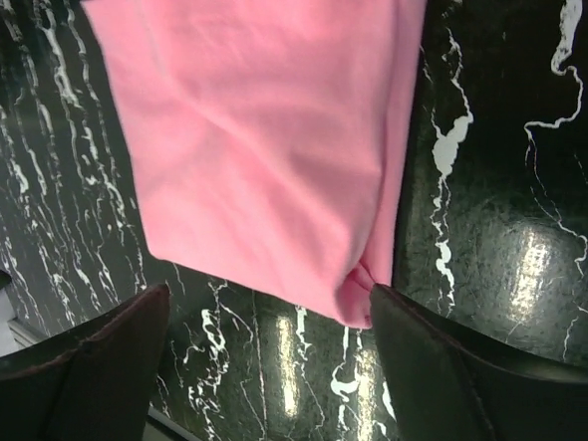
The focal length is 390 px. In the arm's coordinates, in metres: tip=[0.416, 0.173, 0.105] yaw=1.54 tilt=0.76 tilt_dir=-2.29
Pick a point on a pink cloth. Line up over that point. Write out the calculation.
Pink cloth: pixel (265, 109)
Where the gripper would land: (334, 246)
Offset right in the picture ≈ -0.045 m
Offset up in the picture ≈ 0.061 m
Picture right, in the arm's axes = (cos(yaw), sin(yaw)) = (cos(1.54), sin(1.54)) = (0.031, 1.000)
Picture up, in the arm's axes = (-sin(yaw), cos(yaw)) = (-1.000, 0.031)
Move = offset right × picture right + offset up × picture up = -0.045 × (0.031, 1.000) + 0.061 × (-1.000, 0.031) = (-0.062, -0.043) m
Target = tip + move = (0.416, 0.173) + (-0.062, -0.043) = (0.354, 0.130) m
Length of the move = √((-0.062)² + (-0.043)²) = 0.075 m
Lined up before the move (within 0.02 m)? 0.075 ≥ 0.02, so no
